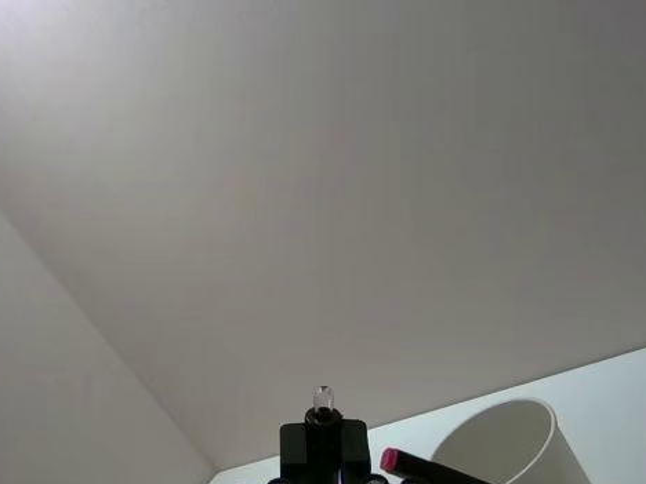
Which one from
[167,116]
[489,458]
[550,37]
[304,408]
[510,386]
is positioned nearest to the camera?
[489,458]

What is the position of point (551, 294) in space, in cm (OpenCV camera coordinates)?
(22.1, 5.2, 53.0)

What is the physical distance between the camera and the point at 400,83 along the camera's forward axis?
20.09 inches

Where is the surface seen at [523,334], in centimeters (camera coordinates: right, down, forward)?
(20.7, 9.6, 56.1)

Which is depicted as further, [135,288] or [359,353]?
[135,288]

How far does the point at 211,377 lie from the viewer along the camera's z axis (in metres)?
0.822

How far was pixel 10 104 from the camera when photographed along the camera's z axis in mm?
766

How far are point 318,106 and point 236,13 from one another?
0.404 ft

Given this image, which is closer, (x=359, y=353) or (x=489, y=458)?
(x=489, y=458)

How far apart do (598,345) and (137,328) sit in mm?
657

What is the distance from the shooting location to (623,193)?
1.517ft

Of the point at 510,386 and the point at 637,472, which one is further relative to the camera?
the point at 510,386

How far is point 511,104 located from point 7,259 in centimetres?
78.5

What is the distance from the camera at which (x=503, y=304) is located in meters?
0.558

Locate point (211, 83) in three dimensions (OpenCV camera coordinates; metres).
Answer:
(-0.122, -0.172, 0.600)

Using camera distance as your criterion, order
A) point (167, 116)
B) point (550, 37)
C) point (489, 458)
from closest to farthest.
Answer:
1. point (489, 458)
2. point (550, 37)
3. point (167, 116)

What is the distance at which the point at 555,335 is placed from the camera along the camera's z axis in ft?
1.789

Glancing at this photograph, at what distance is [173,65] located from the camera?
0.614 metres

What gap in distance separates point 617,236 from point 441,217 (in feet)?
0.514

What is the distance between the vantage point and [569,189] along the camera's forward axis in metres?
0.482

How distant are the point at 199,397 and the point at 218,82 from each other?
0.510 metres

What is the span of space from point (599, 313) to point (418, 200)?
20.2 centimetres

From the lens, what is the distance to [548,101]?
46.0 cm
